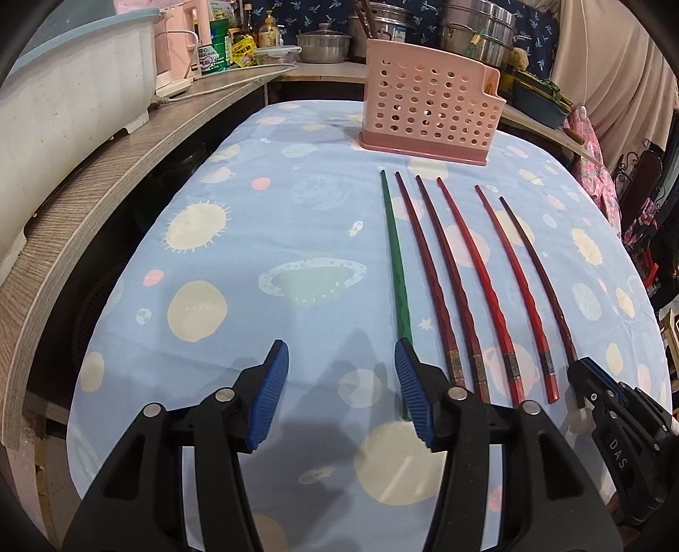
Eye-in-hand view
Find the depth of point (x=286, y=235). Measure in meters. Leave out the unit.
0.205
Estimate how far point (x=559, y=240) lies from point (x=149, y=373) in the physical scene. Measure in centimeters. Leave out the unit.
40.9
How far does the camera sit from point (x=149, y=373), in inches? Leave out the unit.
5.1
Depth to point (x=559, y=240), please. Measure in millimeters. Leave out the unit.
224
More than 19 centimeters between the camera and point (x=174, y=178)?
yes
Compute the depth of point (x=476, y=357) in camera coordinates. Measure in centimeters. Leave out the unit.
14.5
